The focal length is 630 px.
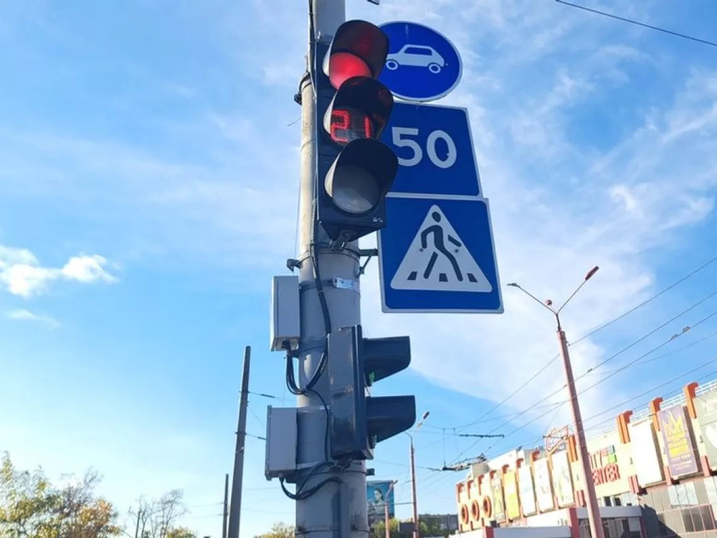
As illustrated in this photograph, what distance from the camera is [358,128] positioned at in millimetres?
3049

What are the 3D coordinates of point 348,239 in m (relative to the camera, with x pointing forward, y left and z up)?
(3.00, 0.05, 0.14)

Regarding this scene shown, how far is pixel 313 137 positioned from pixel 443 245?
3.46 ft

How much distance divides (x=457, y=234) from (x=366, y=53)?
1.24 metres

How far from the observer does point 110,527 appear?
34721 millimetres

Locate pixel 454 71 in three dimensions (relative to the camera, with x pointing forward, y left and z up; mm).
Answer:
(4772, -732, 1505)

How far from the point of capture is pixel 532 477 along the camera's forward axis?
40.6 metres

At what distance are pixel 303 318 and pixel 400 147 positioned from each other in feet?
5.32

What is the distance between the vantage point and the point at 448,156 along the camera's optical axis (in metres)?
4.20

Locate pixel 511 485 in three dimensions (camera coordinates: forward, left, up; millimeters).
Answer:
(43380, -10637, -15053)

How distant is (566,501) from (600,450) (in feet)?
11.7

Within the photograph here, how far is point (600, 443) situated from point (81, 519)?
27.7 m

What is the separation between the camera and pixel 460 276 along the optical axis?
3.72 metres

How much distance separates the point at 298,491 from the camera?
8.76ft

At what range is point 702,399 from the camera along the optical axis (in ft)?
90.9

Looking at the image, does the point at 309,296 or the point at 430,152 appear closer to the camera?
the point at 309,296

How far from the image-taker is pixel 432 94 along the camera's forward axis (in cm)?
457

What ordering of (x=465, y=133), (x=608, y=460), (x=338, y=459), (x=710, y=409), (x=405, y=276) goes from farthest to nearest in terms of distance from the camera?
(x=608, y=460), (x=710, y=409), (x=465, y=133), (x=405, y=276), (x=338, y=459)

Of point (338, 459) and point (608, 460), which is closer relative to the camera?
point (338, 459)

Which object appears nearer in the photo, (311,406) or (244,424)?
(311,406)

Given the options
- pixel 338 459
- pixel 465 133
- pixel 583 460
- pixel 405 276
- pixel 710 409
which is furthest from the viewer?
pixel 710 409

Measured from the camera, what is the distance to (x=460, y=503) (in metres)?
52.8

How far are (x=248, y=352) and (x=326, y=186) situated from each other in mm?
20351
